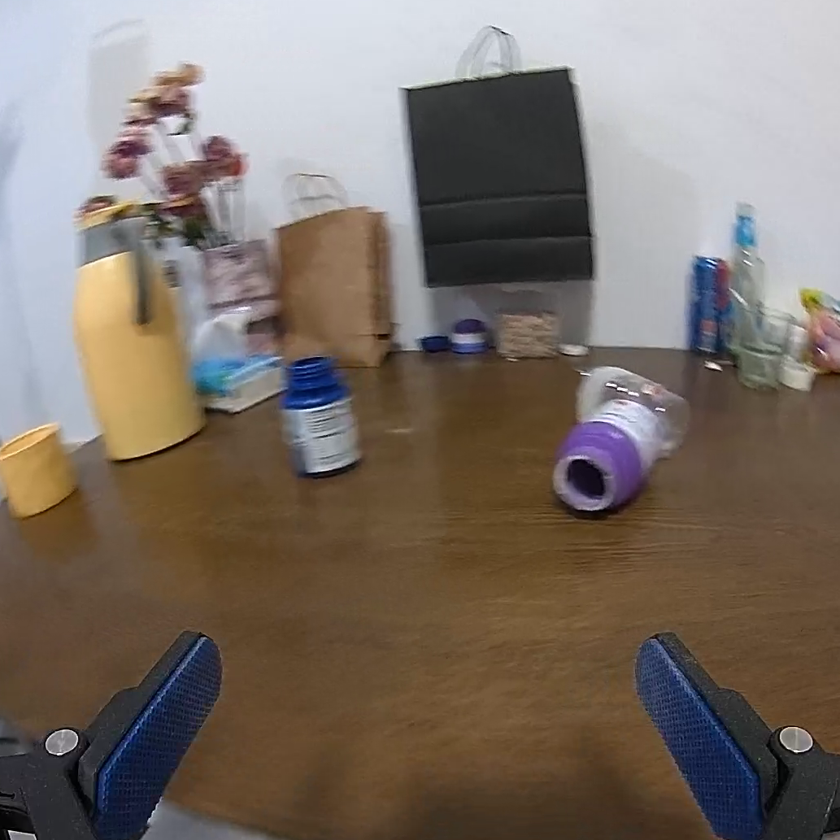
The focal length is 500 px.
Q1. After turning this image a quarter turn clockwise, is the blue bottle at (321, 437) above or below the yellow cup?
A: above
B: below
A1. B

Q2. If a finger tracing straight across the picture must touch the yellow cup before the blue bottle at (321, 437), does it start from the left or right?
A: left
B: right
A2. A

